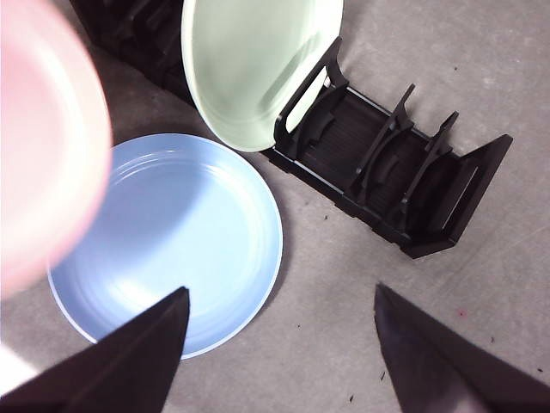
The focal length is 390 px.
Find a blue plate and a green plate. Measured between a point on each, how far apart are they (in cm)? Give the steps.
Blue plate: at (172, 232), depth ~ 36.4 cm
Green plate: at (254, 65), depth ~ 34.8 cm
Difference in the image plane ~ 17.0 cm
Depth difference = 36.4 - 34.8 = 1.6 cm
Straight-line distance = sqrt(difference in the image plane**2 + depth difference**2) = sqrt(17.0**2 + 1.6**2) = 17.1 cm
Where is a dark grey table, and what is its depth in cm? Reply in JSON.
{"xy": [481, 87], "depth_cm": 45.0}
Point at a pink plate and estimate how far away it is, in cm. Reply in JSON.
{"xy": [43, 146], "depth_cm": 25.0}
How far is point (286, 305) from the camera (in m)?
0.361
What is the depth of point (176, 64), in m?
0.391
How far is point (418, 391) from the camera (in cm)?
9.2
